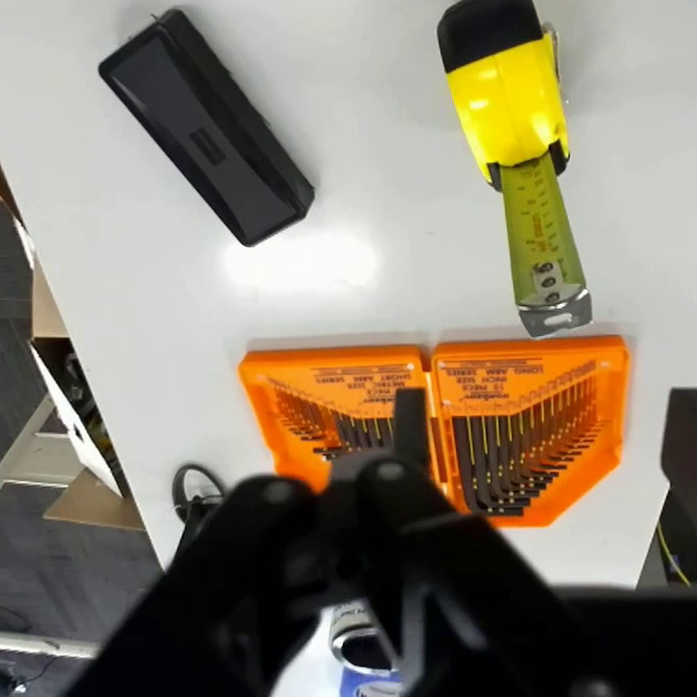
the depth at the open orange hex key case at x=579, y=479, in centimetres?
about 53.9 cm
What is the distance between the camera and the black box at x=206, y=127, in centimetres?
about 37.1 cm
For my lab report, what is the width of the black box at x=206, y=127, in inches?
about 2.1 in
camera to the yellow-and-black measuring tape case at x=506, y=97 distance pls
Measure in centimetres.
about 30.3 cm
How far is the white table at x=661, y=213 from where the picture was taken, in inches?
about 16.3 in
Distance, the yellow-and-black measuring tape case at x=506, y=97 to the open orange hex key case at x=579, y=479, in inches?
about 12.8 in
